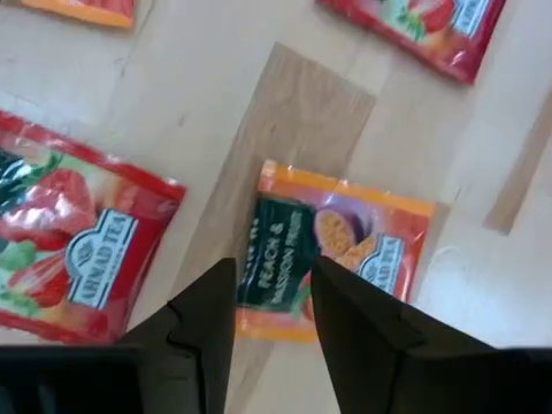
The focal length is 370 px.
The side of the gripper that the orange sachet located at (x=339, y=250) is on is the right.
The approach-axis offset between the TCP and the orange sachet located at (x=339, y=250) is 35 mm.
